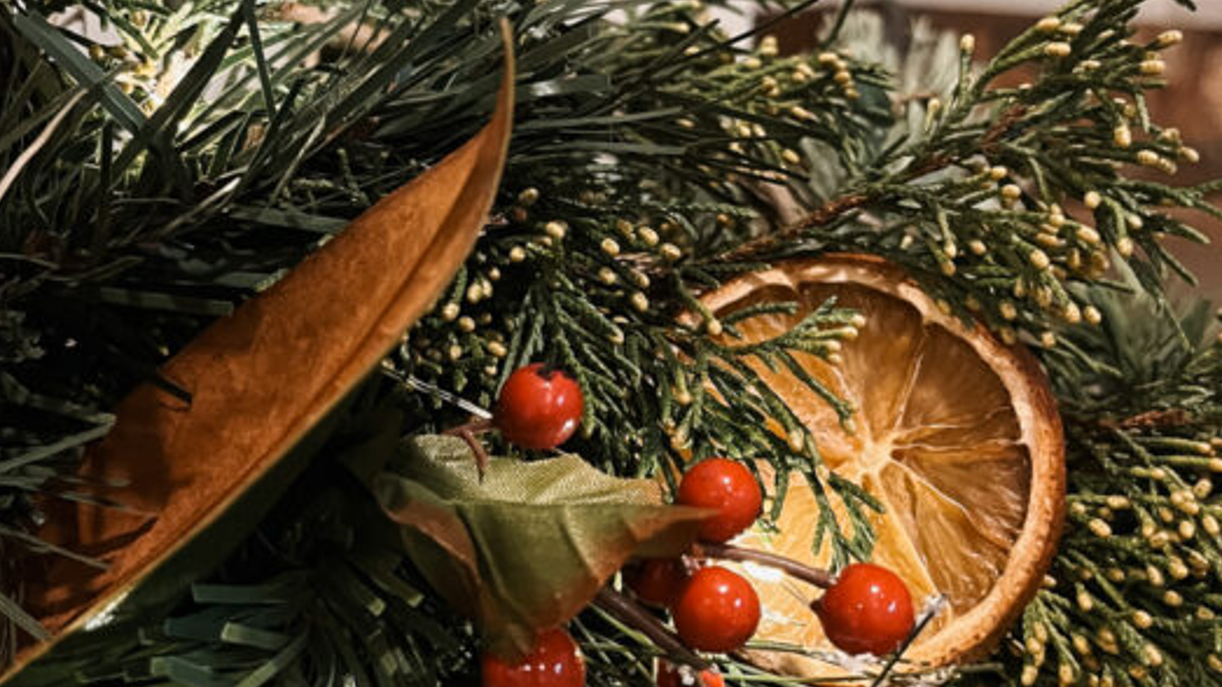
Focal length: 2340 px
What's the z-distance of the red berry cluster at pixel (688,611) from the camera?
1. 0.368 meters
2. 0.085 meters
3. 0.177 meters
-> 1.
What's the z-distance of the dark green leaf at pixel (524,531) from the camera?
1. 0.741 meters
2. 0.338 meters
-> 2.
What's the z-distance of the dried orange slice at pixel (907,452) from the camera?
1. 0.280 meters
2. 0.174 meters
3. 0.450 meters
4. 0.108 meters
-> 3.
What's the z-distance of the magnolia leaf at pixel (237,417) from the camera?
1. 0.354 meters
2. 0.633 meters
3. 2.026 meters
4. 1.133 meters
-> 1.
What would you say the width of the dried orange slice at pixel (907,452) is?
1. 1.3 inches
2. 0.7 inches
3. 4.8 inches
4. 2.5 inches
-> 4.
